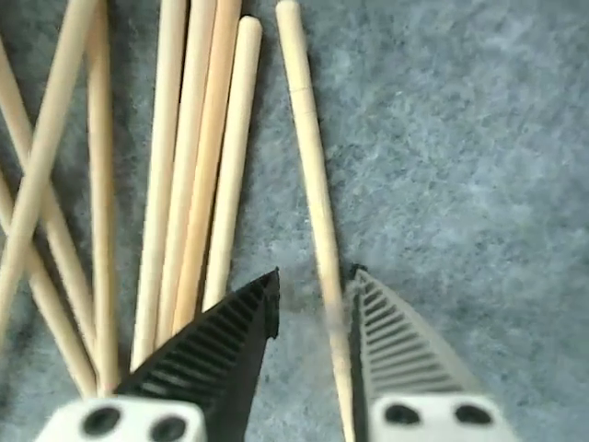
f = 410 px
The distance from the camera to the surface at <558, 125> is 0.102 m.
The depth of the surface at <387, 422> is 0.073 m.
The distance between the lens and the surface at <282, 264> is 0.121 m.
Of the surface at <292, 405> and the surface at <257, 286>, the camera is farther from the surface at <292, 405>.
